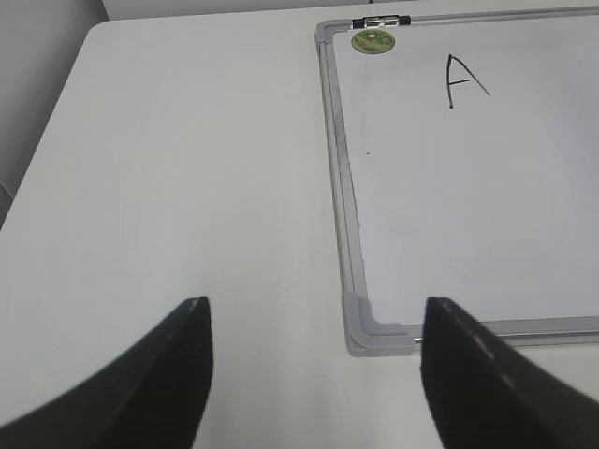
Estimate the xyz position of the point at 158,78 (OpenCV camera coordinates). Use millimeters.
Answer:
(-173, -161, 567)

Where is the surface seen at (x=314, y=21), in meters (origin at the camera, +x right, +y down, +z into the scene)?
(0.020, -0.257, 0.634)

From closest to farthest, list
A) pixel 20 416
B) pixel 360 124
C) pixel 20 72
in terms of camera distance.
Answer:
pixel 20 416 → pixel 360 124 → pixel 20 72

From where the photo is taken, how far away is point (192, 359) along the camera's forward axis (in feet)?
0.34

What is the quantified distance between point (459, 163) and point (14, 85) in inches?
19.81

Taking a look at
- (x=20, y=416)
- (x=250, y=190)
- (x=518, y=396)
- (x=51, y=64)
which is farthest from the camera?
(x=51, y=64)

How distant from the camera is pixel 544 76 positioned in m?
0.54

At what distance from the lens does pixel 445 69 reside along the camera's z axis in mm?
550

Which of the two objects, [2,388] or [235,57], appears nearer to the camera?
[2,388]

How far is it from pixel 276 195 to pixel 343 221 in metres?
0.07

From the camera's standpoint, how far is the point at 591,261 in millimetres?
382

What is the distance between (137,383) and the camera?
0.259 ft

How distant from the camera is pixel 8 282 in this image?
394mm

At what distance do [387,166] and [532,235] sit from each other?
0.14m

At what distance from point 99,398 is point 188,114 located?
478mm

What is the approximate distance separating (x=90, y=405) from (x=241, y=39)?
0.60 meters

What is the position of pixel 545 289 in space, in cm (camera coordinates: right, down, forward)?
(19.4, 6.4, 36.8)

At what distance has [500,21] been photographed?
0.61 metres

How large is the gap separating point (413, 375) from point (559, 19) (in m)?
0.53

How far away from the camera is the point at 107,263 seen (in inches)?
15.85

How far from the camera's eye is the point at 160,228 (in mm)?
424

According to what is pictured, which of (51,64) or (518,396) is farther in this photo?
(51,64)

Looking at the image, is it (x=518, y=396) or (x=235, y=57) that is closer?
(x=518, y=396)
